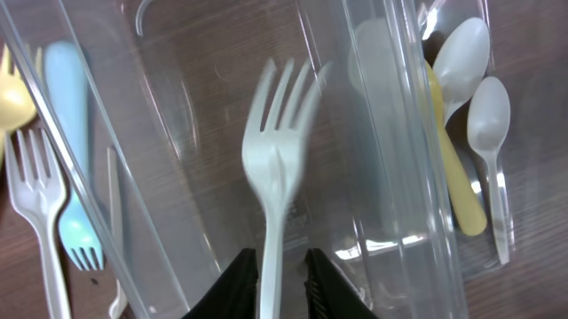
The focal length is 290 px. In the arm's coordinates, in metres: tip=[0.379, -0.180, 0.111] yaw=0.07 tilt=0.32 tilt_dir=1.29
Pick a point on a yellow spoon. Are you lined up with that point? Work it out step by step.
Yellow spoon: pixel (468, 211)
Where the gripper would land: (264, 179)
Gap right in the picture ≈ 0.164 m
Gap up in the picture ≈ -0.027 m
Picture right, in the arm's axes = (cos(yaw), sin(yaw)) = (cos(0.07), sin(0.07)) = (0.998, 0.070)
Picture up, in the arm's axes = (-sin(yaw), cos(yaw)) = (-0.070, 0.998)
Move = gap right · picture right + gap up · picture up = 0.164 · (0.998, 0.070) + (-0.027) · (-0.070, 0.998) = (0.166, -0.015) m
Goal = tip + move = (0.379, -0.180) + (0.166, -0.015) = (0.545, -0.195) m
Length of the move = √(0.166² + (-0.015)²) = 0.167 m
Lined up (within 0.02 m)? 0.167 ≥ 0.02, so no
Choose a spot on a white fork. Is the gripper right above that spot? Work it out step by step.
White fork: pixel (275, 145)
Where the gripper would land: (264, 179)
Gap right in the picture ≈ 0.008 m
Gap up in the picture ≈ 0.026 m
Picture right, in the arm's axes = (cos(yaw), sin(yaw)) = (cos(0.07), sin(0.07)) = (0.998, 0.070)
Picture up, in the arm's axes = (-sin(yaw), cos(yaw)) = (-0.070, 0.998)
Move = gap right · picture right + gap up · picture up = 0.008 · (0.998, 0.070) + 0.026 · (-0.070, 0.998) = (0.006, 0.027) m
Goal = tip + move = (0.379, -0.180) + (0.006, 0.027) = (0.385, -0.153) m
Length of the move = √(0.006² + 0.027²) = 0.028 m
Lined up (within 0.02 m)? 0.028 ≥ 0.02, so no
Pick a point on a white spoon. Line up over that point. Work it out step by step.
White spoon: pixel (462, 60)
Where the gripper would land: (264, 179)
Gap right in the picture ≈ 0.140 m
Gap up in the picture ≈ 0.088 m
Picture right, in the arm's axes = (cos(yaw), sin(yaw)) = (cos(0.07), sin(0.07)) = (0.998, 0.070)
Picture up, in the arm's axes = (-sin(yaw), cos(yaw)) = (-0.070, 0.998)
Move = gap right · picture right + gap up · picture up = 0.140 · (0.998, 0.070) + 0.088 · (-0.070, 0.998) = (0.134, 0.098) m
Goal = tip + move = (0.379, -0.180) + (0.134, 0.098) = (0.513, -0.082) m
Length of the move = √(0.134² + 0.098²) = 0.166 m
Lined up already (within 0.02 m)? 0.166 ≥ 0.02, so no
